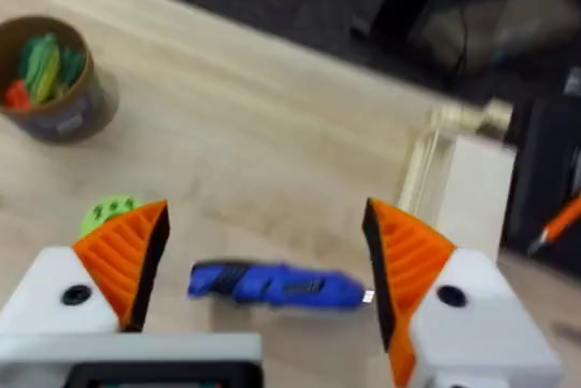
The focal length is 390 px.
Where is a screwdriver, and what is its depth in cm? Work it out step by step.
Location: (275, 286)
Opposite edges: (279, 307), (281, 264)
Apparent span = √((281 − 279)² + (307 − 264)²) = 43 px
Real span ≈ 4.9 cm
Distance = focal length × real span ÷ apparent span = 390 × 4.9 ÷ 43 = 44.4 cm
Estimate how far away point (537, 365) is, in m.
0.102
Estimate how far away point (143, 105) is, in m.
0.564
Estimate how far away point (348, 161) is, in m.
0.551
